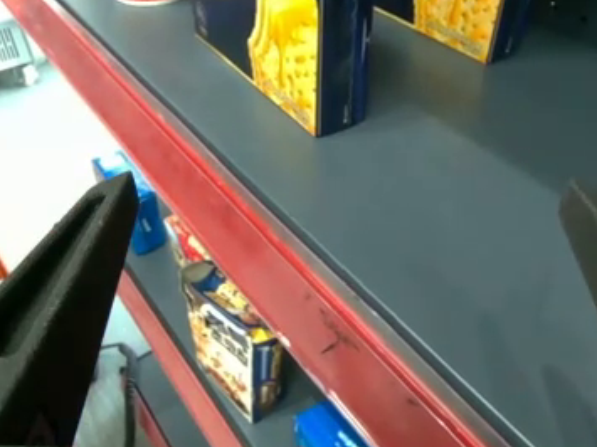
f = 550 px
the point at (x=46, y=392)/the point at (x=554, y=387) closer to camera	The point at (x=46, y=392).
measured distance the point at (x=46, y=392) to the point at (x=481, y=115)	32.2 cm.
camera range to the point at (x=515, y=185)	29.9 cm.
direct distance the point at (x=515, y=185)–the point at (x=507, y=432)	14.1 cm.
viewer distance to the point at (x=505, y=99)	36.1 cm.
